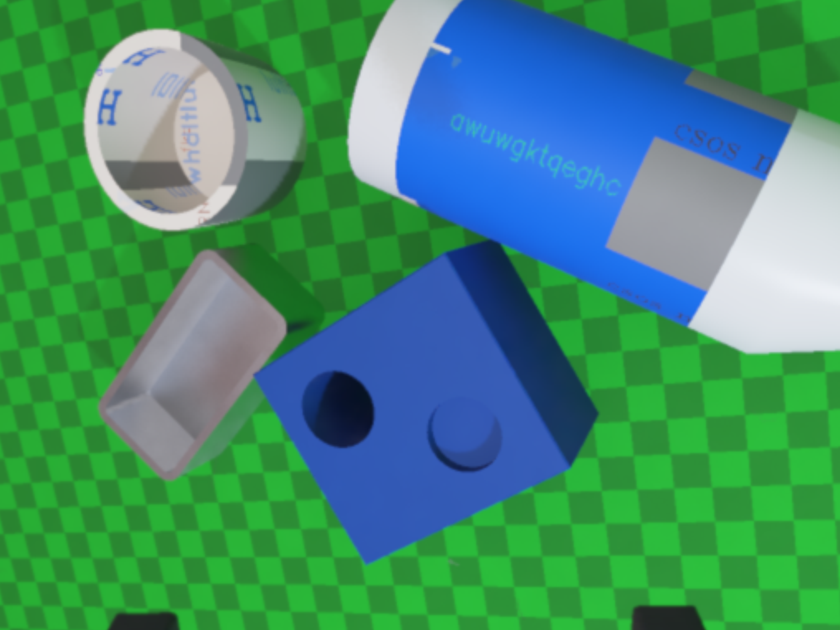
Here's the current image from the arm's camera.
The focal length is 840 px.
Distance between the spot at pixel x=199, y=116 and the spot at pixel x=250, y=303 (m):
0.069 metres
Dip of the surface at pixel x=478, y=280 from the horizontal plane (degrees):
90 degrees
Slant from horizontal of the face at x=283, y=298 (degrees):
90 degrees
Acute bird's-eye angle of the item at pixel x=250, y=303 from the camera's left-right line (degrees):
50 degrees
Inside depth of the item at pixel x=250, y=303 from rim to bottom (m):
0.027 metres
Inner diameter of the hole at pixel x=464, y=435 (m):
0.022 metres
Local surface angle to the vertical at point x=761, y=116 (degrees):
36 degrees
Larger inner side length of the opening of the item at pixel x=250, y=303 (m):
0.078 metres
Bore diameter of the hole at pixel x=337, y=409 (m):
0.024 metres
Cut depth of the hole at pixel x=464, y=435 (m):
0.005 metres
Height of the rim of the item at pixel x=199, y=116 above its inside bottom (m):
0.039 metres
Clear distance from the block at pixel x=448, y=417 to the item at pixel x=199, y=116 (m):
0.050 metres
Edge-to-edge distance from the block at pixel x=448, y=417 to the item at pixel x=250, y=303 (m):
0.007 metres
